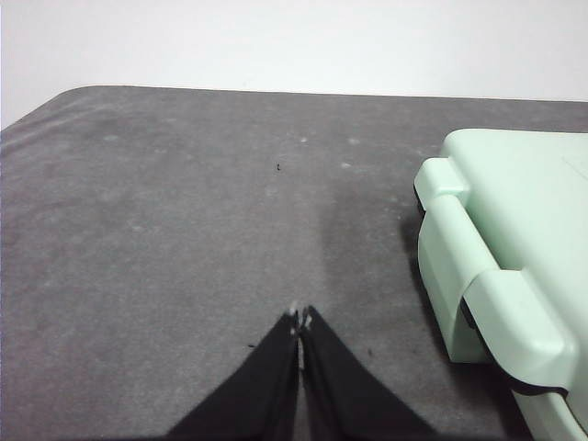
Between the spot at (61,191) and the spot at (280,276), the one closer to the camera is the spot at (280,276).
Of the spot at (459,116) and the spot at (397,251), the one farther from the camera is the spot at (459,116).
As the crow flies, the spot at (397,251) to the spot at (280,276) is 100 mm.
In camera coordinates, the spot at (356,197) has a depth of 412 mm.
The spot at (479,88) and the spot at (356,197) are 420 mm apart.
From the lens, the spot at (479,88) is about 695 mm away.
From where the picture was taken, the spot at (300,170) is about 456 mm away.
Going straight from the spot at (61,191) to the spot at (300,170) covers 238 mm.
